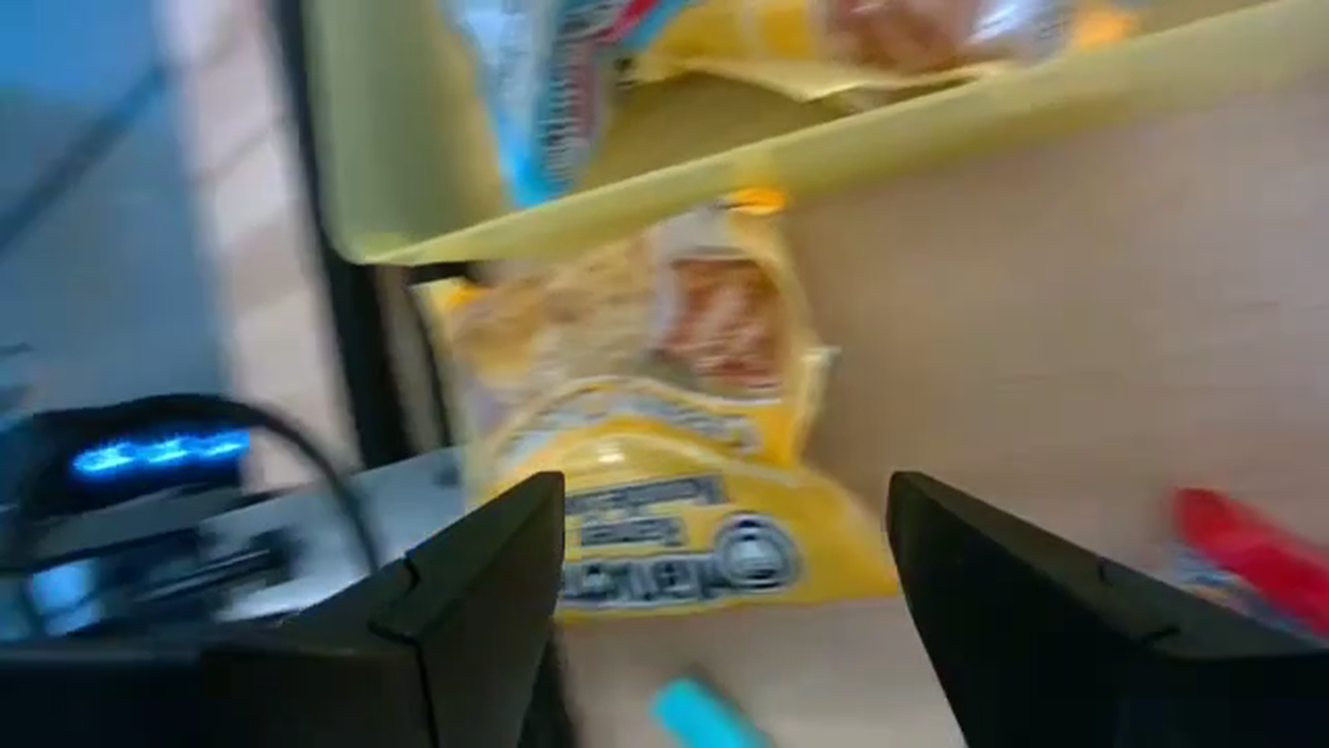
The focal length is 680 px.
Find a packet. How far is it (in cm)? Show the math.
Position in the image: (638, 356)
Edge pixels: (600, 250), (705, 609)
Apparent size = √((705 − 600)² + (609 − 250)²) = 374 px
Real size ≈ 9.6 cm
Distance = focal length × real size ÷ apparent size = 680 × 9.6 ÷ 374 = 17.5 cm
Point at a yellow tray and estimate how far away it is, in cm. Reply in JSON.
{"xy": [709, 136], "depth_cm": 20.8}
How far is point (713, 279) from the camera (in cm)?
16.0
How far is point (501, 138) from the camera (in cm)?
18.7
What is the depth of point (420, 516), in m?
0.246
